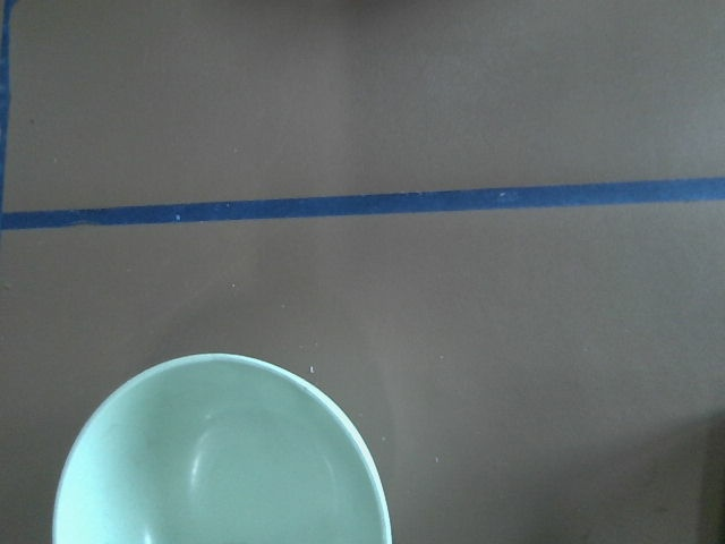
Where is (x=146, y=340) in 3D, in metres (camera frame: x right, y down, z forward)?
(-0.112, 0.036, 0.269)

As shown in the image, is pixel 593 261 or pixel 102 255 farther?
pixel 102 255

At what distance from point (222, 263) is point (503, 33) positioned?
179 mm

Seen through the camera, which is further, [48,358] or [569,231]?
[48,358]

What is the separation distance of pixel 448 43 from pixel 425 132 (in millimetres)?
46

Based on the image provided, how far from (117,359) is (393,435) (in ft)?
0.48

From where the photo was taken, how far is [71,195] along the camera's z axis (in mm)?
286

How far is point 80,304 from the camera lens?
0.912 ft

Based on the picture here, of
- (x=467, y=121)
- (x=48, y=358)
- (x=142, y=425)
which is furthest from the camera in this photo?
(x=48, y=358)

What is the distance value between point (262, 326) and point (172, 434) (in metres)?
0.06

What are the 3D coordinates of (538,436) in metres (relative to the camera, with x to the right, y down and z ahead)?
(0.077, 0.074, 0.232)

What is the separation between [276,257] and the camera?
262 mm

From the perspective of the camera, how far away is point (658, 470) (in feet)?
0.73

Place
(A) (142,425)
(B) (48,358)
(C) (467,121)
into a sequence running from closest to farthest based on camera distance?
(A) (142,425) < (C) (467,121) < (B) (48,358)

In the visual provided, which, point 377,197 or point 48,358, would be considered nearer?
point 377,197

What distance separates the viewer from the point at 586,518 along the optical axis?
22.5cm

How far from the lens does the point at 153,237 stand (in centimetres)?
27.5

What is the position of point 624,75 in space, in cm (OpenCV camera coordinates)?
(12.0, -9.0, 24.1)

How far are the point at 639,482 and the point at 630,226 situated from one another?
11.1 centimetres

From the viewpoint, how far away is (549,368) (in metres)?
0.23

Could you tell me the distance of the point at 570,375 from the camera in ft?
0.76

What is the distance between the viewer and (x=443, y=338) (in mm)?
244

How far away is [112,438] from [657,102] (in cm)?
28.1
